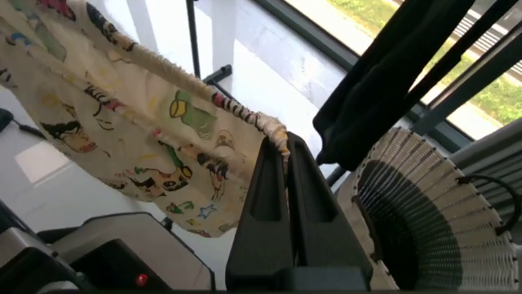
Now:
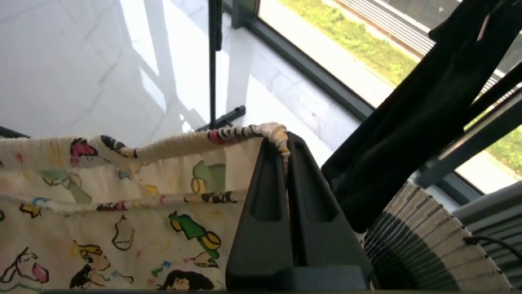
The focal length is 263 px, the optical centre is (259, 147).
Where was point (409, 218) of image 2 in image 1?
[402, 164]
